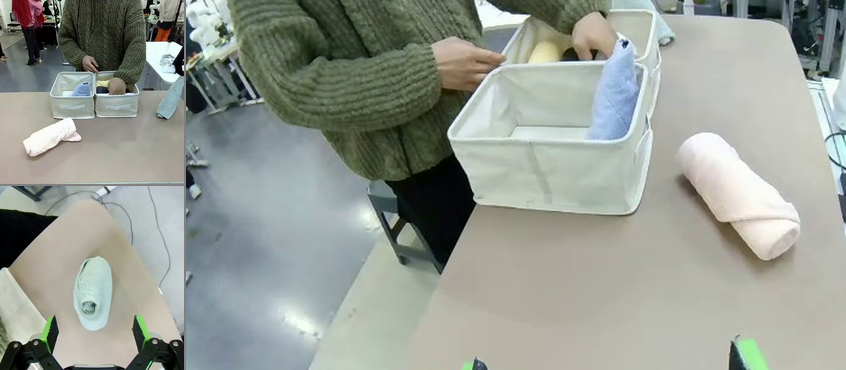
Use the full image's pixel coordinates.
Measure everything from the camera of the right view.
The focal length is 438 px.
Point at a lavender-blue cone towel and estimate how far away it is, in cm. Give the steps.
Location: (614, 93)
Edges: (597, 86), (637, 97)
Apparent span = √((637 - 597)² + (97 - 86)²) = 41 px
Physical span ≈ 6.2 cm
Depth = focal length · physical span / apparent span = 438 · 6.2 / 41 = 66.2 cm
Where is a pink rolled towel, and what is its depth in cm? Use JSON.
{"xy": [741, 190], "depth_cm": 55.3}
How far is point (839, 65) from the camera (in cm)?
218.7
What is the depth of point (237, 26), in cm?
44.1
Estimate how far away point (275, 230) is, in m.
2.189
